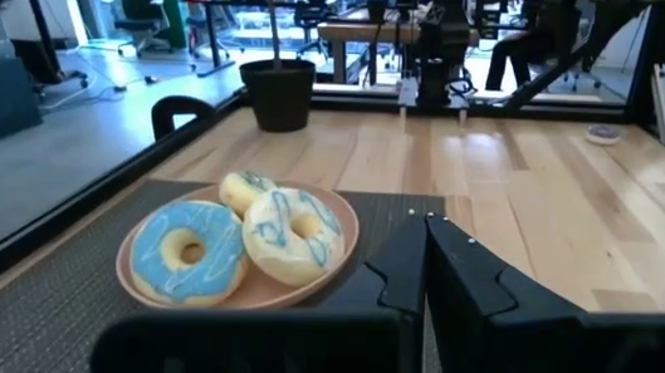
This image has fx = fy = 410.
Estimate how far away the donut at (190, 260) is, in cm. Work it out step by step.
True size ≈ 7.7 cm
Edge pixels: (131, 253), (244, 253)
Size in pixels = 244 - 131 = 113 px
Depth = focal length × true size / size in pixels = 410 × 7.7 / 113 = 27.9 cm
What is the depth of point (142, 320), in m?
0.034
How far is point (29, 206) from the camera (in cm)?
199.1
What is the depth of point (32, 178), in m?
2.252
